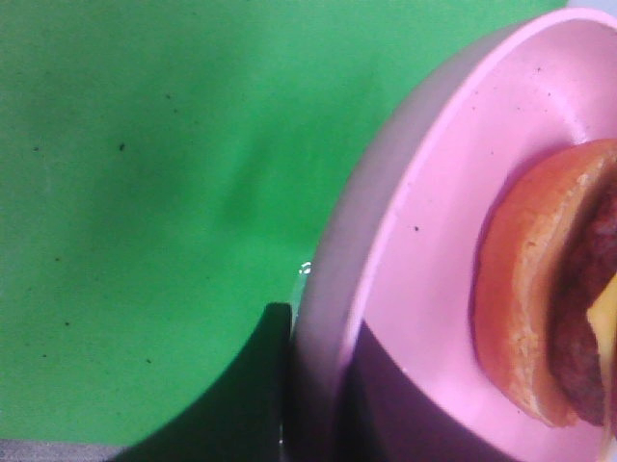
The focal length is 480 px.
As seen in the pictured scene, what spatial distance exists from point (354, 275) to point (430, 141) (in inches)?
1.17

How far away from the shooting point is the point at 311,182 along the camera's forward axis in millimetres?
263

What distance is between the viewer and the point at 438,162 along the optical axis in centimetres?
14.0

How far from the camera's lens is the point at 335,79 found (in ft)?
0.858

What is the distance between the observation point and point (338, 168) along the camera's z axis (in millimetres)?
274

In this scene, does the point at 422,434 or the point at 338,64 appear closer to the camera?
the point at 422,434

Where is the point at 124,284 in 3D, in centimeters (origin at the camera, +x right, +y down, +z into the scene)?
(-7.9, 3.0, 20.8)

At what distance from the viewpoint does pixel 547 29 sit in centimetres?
12.2

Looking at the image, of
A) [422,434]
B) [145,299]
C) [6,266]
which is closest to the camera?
[422,434]

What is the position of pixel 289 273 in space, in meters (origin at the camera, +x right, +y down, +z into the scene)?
(-0.010, 0.033, 0.260)

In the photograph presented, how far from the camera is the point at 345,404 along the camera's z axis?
0.285 feet

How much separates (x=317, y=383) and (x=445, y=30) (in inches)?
11.03

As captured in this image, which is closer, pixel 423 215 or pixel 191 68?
pixel 423 215

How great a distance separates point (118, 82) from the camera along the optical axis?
0.648ft

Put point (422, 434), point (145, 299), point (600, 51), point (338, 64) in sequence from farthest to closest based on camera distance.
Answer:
point (338, 64), point (145, 299), point (600, 51), point (422, 434)

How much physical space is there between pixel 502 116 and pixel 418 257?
0.051m

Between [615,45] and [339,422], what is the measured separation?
12.8 centimetres

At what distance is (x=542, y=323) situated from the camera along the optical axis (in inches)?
6.10

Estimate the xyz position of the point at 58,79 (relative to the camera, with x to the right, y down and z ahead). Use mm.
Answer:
(-95, -51, 185)

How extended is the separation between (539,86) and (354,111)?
5.12 inches

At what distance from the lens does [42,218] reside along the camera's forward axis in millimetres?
186

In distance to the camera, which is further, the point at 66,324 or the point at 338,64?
the point at 338,64

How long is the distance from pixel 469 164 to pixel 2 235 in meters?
0.165
